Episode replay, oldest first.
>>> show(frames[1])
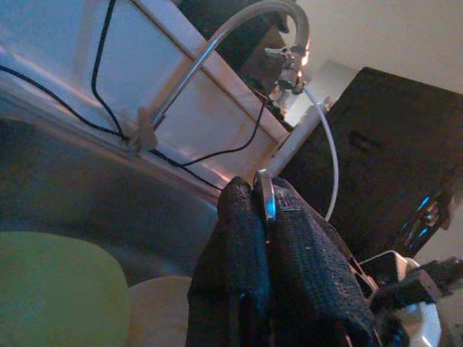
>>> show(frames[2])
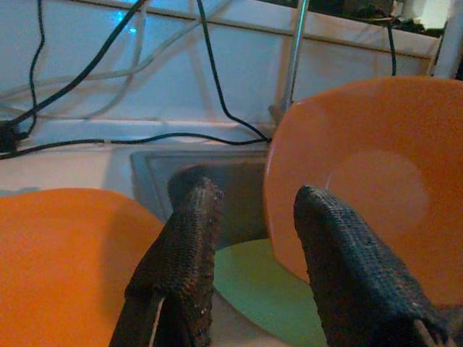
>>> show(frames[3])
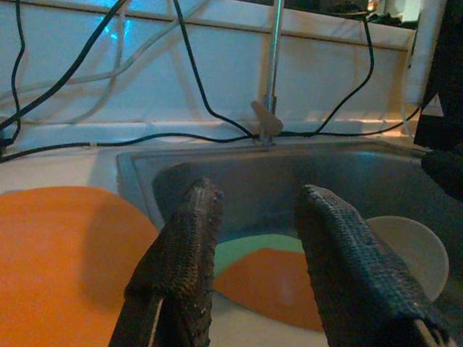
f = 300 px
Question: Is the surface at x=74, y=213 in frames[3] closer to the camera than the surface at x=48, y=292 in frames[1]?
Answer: yep

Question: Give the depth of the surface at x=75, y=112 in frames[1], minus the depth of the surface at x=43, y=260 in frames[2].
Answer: 26.9 cm

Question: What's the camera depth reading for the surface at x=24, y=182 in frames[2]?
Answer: 31.1 cm

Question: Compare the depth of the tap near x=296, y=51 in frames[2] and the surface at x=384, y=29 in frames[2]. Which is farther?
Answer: the surface at x=384, y=29 in frames[2]

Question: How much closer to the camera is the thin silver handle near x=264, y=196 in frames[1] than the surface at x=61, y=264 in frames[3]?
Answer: 9.9 cm

